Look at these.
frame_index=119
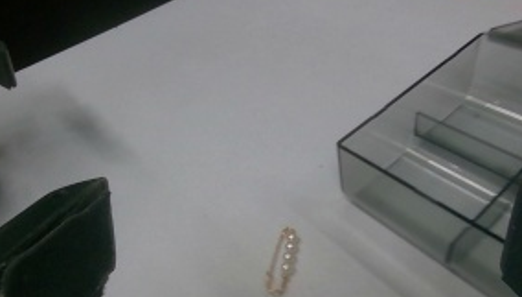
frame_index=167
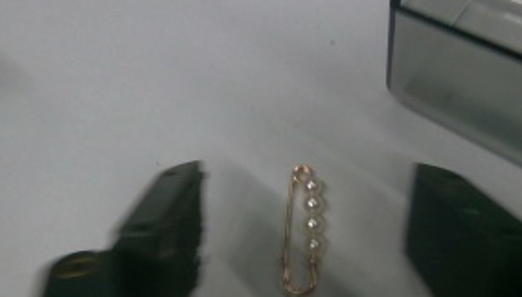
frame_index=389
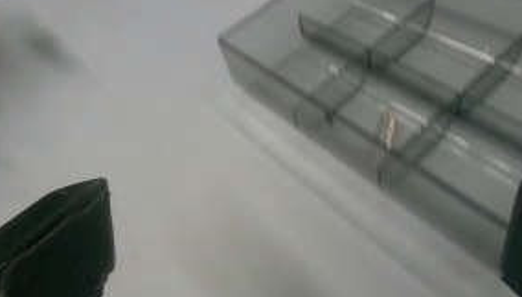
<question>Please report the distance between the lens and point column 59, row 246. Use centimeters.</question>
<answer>~6.6 centimeters</answer>
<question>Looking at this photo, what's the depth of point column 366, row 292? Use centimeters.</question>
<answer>~17.7 centimeters</answer>
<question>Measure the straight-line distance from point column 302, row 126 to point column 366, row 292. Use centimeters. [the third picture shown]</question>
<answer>~9.7 centimeters</answer>
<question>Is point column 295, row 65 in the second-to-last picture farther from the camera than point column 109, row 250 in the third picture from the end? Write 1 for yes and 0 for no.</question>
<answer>1</answer>
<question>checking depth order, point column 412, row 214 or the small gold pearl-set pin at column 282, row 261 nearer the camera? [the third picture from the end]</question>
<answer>point column 412, row 214</answer>
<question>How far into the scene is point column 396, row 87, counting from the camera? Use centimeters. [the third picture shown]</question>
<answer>~24.4 centimeters</answer>
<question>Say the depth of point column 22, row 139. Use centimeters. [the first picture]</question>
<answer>~31.4 centimeters</answer>
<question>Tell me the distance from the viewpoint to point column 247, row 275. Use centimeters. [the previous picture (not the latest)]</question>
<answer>~11.5 centimeters</answer>
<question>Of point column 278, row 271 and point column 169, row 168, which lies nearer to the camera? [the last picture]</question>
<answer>point column 278, row 271</answer>
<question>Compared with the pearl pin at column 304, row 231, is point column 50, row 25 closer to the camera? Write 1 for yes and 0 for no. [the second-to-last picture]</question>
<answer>0</answer>
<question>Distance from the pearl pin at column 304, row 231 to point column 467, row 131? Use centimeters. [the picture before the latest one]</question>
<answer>~5.5 centimeters</answer>
